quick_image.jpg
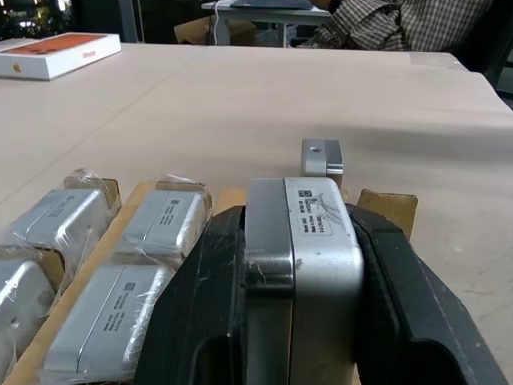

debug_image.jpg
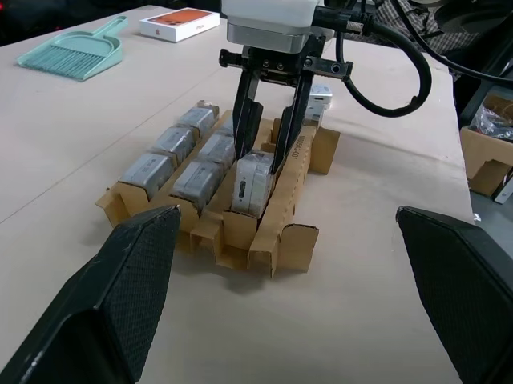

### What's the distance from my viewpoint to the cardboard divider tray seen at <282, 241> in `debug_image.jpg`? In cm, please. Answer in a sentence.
The cardboard divider tray seen at <282, 241> in `debug_image.jpg` sits about 22.1cm away.

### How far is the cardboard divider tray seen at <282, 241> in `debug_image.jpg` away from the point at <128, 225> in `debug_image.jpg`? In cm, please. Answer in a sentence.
It comes to 15.6cm.

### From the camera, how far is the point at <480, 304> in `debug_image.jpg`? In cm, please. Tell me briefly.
Close to 6.3cm.

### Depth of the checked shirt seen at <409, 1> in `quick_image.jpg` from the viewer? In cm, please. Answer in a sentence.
It's roughly 81.1cm from the lens.

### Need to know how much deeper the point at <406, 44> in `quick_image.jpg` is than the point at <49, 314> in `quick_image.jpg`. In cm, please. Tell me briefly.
About 69.2cm further away.

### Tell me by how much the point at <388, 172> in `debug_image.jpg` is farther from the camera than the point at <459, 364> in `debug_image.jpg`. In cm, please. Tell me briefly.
Roughly 27.8cm.

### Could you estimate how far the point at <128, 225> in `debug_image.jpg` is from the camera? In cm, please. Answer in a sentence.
Its depth is about 7.5cm.

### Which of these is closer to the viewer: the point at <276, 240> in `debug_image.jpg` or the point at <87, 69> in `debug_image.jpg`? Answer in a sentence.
Pretty sure it's the point at <276, 240> in `debug_image.jpg`.

